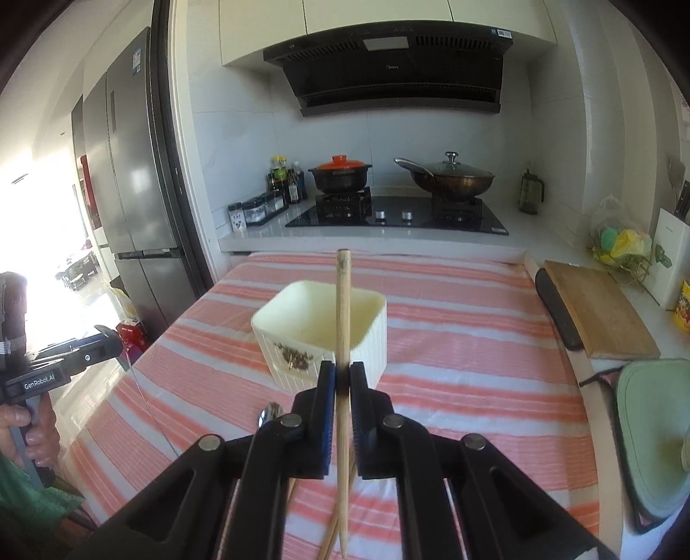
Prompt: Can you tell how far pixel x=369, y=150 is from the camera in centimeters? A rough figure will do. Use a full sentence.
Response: Pixel x=369, y=150 appears at a camera distance of 111 centimetres.

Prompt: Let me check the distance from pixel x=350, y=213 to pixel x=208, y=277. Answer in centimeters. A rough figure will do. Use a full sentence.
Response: The vector from pixel x=350, y=213 to pixel x=208, y=277 has a length of 59 centimetres.

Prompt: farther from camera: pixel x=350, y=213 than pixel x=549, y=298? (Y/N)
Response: Y

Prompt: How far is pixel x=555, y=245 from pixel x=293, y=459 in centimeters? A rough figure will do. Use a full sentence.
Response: Measured in 3D, the distance from pixel x=555, y=245 to pixel x=293, y=459 is 90 centimetres.

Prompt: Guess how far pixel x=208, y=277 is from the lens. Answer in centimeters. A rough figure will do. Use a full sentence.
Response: Pixel x=208, y=277 appears at a camera distance of 94 centimetres.

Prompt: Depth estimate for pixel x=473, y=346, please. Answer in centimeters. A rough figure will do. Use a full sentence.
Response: The camera is separated from pixel x=473, y=346 by 41 centimetres.

